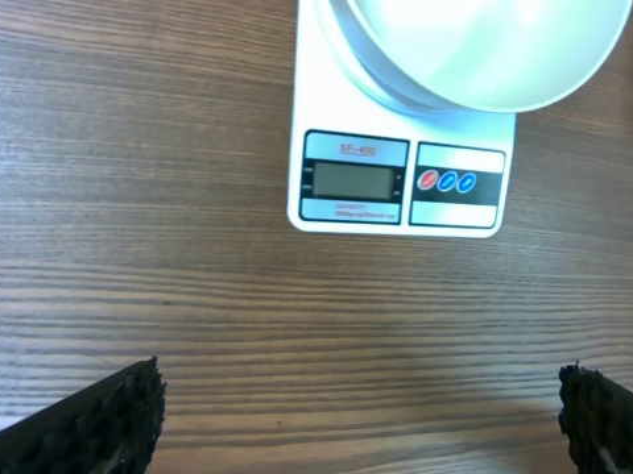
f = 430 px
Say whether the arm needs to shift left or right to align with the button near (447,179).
right
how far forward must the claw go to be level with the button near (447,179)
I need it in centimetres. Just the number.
20.5
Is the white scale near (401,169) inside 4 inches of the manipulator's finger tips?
no
